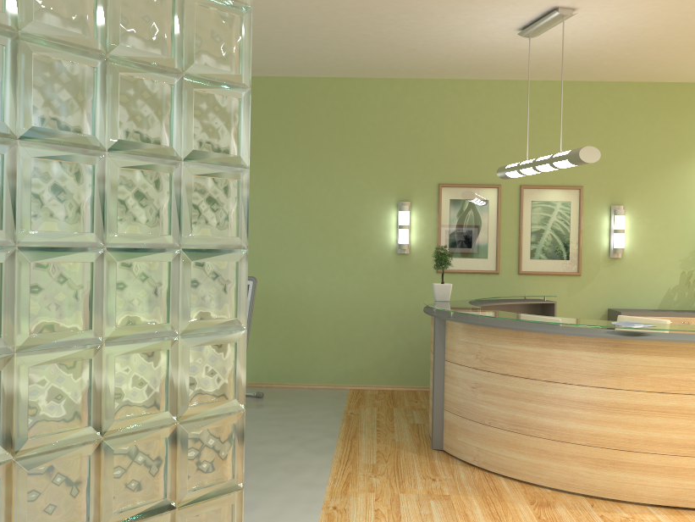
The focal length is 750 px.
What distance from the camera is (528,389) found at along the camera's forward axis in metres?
5.13

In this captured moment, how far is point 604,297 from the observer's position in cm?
833

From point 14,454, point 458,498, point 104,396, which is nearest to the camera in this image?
point 14,454

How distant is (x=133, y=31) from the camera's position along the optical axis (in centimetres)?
162

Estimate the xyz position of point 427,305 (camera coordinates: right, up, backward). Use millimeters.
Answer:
(665, -367, -6196)

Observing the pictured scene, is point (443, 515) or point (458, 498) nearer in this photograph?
point (443, 515)

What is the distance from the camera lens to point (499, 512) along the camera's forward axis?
15.1ft

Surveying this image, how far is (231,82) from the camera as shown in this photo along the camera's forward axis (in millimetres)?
1825

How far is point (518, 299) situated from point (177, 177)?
667 centimetres

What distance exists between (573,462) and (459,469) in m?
0.89

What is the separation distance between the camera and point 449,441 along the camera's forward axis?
5.82 m

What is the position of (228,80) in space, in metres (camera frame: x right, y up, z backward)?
(-0.29, 0.44, -1.82)

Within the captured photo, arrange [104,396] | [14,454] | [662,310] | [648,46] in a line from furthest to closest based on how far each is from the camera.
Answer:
[662,310] → [648,46] → [104,396] → [14,454]

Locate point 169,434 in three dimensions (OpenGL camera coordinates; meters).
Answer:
(-0.41, -0.39, -1.72)

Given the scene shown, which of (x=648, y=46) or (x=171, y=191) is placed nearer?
(x=171, y=191)

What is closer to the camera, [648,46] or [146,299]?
[146,299]

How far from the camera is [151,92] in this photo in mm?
1666

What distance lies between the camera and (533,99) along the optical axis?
328 inches

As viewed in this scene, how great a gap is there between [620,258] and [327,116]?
3636 mm

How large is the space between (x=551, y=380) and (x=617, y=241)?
368cm

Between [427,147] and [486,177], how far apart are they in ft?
2.40

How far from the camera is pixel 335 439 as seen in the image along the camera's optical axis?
247 inches

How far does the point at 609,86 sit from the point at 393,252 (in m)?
3.03
